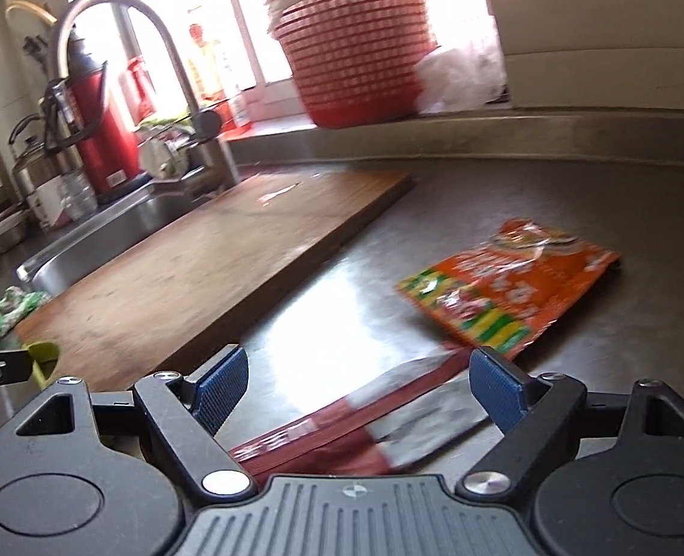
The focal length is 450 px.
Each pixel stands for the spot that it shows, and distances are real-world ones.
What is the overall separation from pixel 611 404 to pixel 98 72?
3.298 feet

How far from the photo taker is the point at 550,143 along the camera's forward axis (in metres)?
0.414

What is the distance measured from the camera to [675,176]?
1.016 feet

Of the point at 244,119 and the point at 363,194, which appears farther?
the point at 244,119

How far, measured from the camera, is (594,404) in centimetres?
8.1

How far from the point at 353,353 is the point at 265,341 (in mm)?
65

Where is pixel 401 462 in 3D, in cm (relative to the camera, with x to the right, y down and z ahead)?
(2.4, 7.9, 17.6)

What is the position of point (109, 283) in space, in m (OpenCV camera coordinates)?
(-0.232, 0.007, 0.398)

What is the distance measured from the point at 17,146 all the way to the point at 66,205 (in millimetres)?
418

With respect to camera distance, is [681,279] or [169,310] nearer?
[681,279]

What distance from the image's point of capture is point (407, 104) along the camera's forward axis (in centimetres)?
51.8

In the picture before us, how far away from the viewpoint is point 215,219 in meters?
0.477

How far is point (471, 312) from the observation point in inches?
9.06

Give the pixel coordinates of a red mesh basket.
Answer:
[353,38]

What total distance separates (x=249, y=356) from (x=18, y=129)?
1.210 m

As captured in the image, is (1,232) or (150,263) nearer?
(150,263)

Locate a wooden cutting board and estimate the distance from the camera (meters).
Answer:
[191,280], 0.352 meters

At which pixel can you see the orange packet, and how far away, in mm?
[505,289], 236 mm

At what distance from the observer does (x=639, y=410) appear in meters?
0.068

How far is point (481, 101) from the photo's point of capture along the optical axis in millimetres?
483
